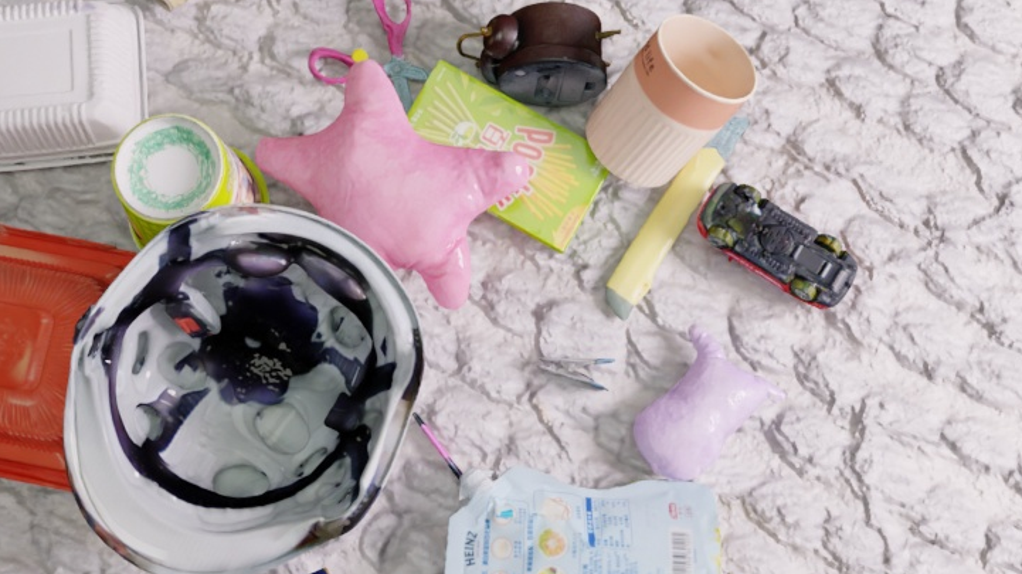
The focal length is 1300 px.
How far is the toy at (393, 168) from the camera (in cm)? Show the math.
Edges: (260, 140), (469, 294)
Actual size ≈ 19.2 cm
Apparent size = sqrt((469 - 260)^2 + (294 - 140)^2) = 260 px
Distance from the camera = focal length * actual size / apparent size = 1300 * 19.2 / 260 = 96.0 cm
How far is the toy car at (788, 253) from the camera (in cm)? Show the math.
Edges: (704, 200), (850, 288)
Actual size ≈ 12.6 cm
Apparent size = sqrt((850 - 704)^2 + (288 - 200)^2) = 170 px
Distance from the camera = focal length * actual size / apparent size = 1300 * 12.6 / 170 = 96.4 cm
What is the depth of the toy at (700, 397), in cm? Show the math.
Edges: (739, 364), (653, 472)
Actual size ≈ 9.9 cm
Apparent size = sqrt((739 - 653)^2 + (472 - 364)^2) = 138 px
Distance from the camera = focal length * actual size / apparent size = 1300 * 9.9 / 138 = 93.3 cm
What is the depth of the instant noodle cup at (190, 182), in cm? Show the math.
Edges: (119, 203), (249, 157)
Actual size ≈ 10.1 cm
Apparent size = sqrt((249 - 119)^2 + (203 - 157)^2) = 138 px
Distance from the camera = focal length * actual size / apparent size = 1300 * 10.1 / 138 = 95.1 cm
